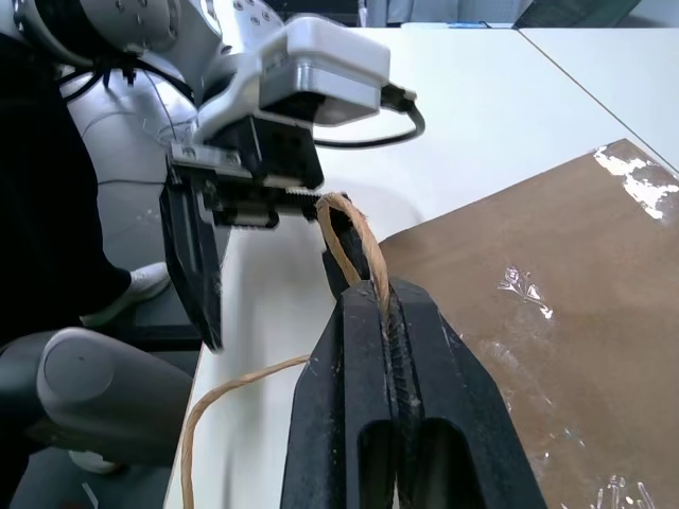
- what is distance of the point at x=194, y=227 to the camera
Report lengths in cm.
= 18.9
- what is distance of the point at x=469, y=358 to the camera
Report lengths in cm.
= 6.9
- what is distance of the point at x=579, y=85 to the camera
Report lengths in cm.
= 50.1
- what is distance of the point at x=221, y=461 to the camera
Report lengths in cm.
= 18.1
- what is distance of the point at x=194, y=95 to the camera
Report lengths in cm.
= 24.8
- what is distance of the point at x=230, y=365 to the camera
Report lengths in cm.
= 20.9
